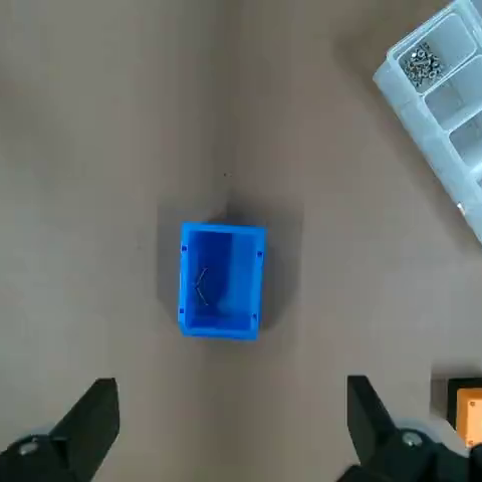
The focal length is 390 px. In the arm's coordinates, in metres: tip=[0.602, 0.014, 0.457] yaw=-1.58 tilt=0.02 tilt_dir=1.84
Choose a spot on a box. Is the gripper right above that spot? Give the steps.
Box: pixel (185, 291)
Where the gripper would land: (258, 249)
Gap right in the picture ~ -0.101 m
Gap up in the picture ~ -0.058 m
Picture right, in the arm's axes = (cos(yaw), sin(yaw)) = (cos(-1.58), sin(-1.58)) = (-0.009, -1.000)
Picture up, in the arm's axes = (-sin(yaw), cos(yaw)) = (1.000, -0.009)
Move = gap right * picture right + gap up * picture up = -0.101 * (-0.009, -1.000) + (-0.058) * (1.000, -0.009) = (-0.057, 0.102) m
Target = tip + move = (0.602, 0.014) + (-0.057, 0.102) = (0.545, 0.116) m
Length of the move = sqrt((-0.057)**2 + 0.102**2) = 0.117 m
Lined up (within 0.02 m)? 0.117 >= 0.02, so no
